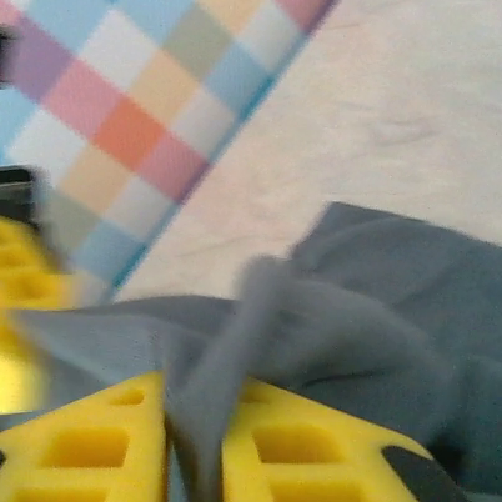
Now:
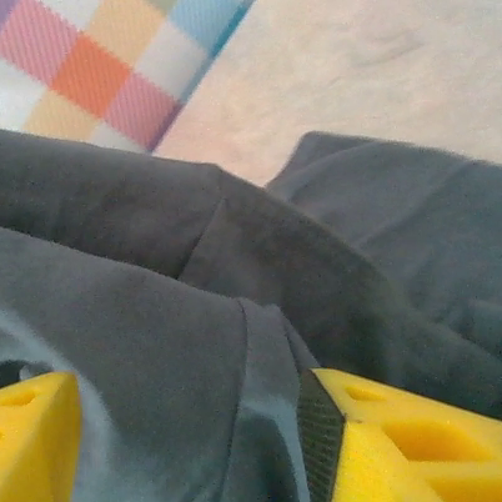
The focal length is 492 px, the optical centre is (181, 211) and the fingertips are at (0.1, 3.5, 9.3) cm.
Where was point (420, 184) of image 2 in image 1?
[437, 258]
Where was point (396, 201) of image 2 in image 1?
[416, 272]
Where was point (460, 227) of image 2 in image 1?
[472, 300]
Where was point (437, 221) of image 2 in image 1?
[452, 293]
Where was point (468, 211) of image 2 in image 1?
[480, 286]
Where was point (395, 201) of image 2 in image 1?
[415, 272]
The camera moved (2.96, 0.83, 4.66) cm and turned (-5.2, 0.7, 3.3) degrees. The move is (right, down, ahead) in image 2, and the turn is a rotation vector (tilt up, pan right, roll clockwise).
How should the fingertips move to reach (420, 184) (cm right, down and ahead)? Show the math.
Same point in image 1: (437, 258)
Lens distortion: small
Without the rotation = (437, 258) rotated by (5.2, -0.7, -3.3) degrees = (430, 199)
Parallax in y = 199 - 184 = 15 px
Pixels from centre = 199 - 211 = -12 px
Depth = (focal length · move down - pixels from centre · move ahead) / parallax = (492 · 0.83 - (-12) · 4.66) / 15 = (408.36 - (-55.92)) / 15 = 464.28 / 15 = 31.0 cm
Right of the camera = (x - centre x) · depth / focal length = (420 - 181) · 31.0 / 492 = 15.1 cm
Down from the camera = (y - centre y) · depth / focal length = (184 - 211) · 31.0 / 492 = -1.7 cm
From the fingertips = (right, down, depth) - fingertips = (15.1, -1.7, 31.0) - (0.1, 3.5, 9.3) = (15.0, -5.2, 21.7) cm
Between the fingers? no
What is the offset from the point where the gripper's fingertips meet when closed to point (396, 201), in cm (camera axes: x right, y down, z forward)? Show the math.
Same point in image 1: (416, 272)
Lens distortion: small
Without the rotation = (416, 272) rotated by (5.2, -0.7, -3.3) degrees = (409, 214)
Parallax in x = 409 - 396 = 13 px
Pixels from centre = 409 - 181 = 228 px
Depth = (focal length · move right - pixels from centre · move ahead) / parallax = (492 · 2.96 - 228 · 4.66) / 13 = (1456.32 - 1062.48) / 13 = 393.84 / 13 = 30.3 cm
Right of the camera = (x - centre x) · depth / focal length = (396 - 181) · 30.3 / 492 = 13.2 cm
Down from the camera = (y - centre y) · depth / focal length = (201 - 211) · 30.3 / 492 = -0.6 cm
From the fingertips = (right, down, depth) - fingertips = (13.2, -0.6, 30.3) - (0.1, 3.5, 9.3) = (13.1, -4.1, 21.0) cm
Between the fingers? no
